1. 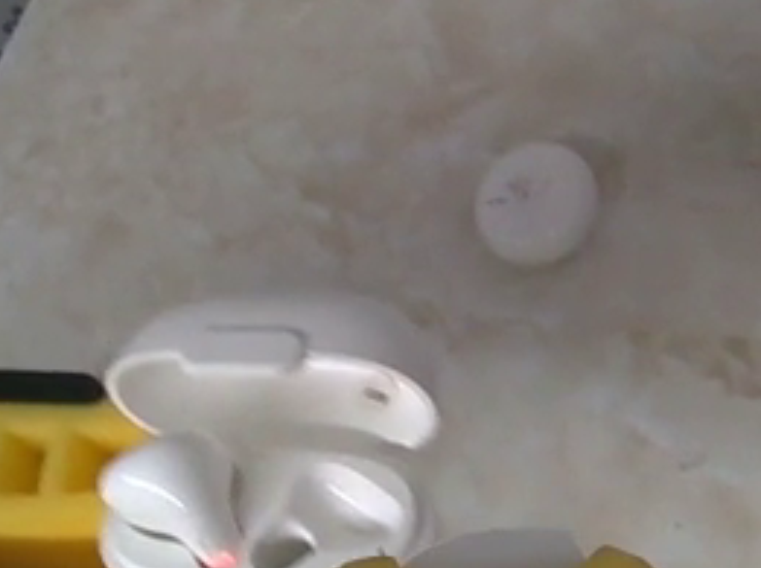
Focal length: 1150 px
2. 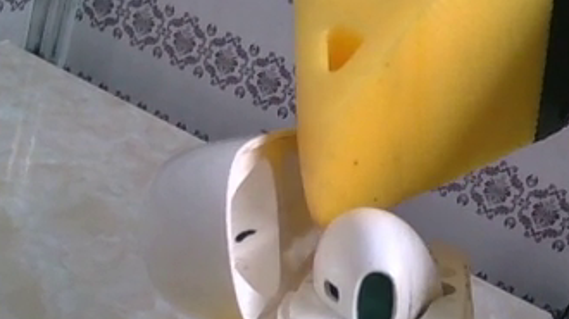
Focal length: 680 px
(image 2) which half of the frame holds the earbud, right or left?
right
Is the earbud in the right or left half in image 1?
left
